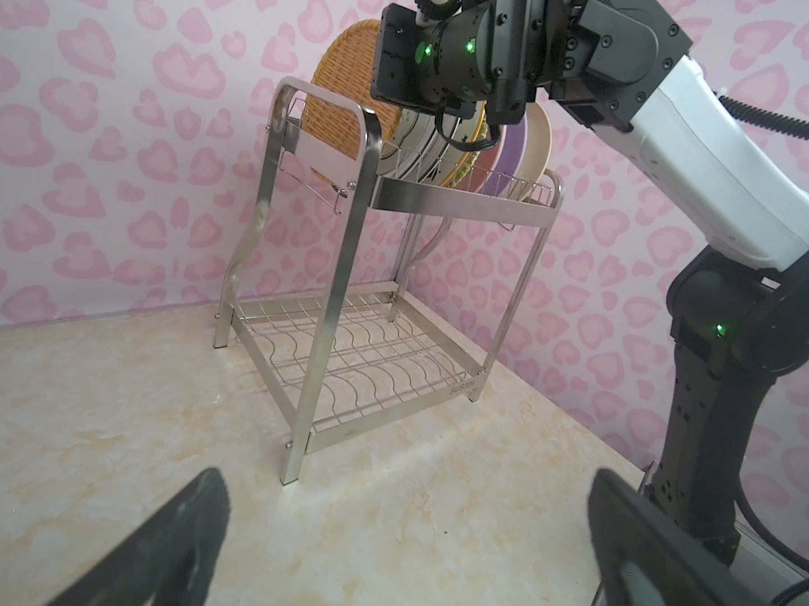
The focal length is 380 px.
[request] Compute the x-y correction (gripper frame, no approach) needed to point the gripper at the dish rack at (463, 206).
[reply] You'd move 2.6 in to the right and 1.7 in down.
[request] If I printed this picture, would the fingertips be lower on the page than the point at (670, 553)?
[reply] No.
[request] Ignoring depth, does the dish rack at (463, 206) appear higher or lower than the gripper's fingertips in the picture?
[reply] The dish rack at (463, 206) is higher in the picture.
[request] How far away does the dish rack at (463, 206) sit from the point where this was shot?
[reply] I'd estimate 17.2 in.
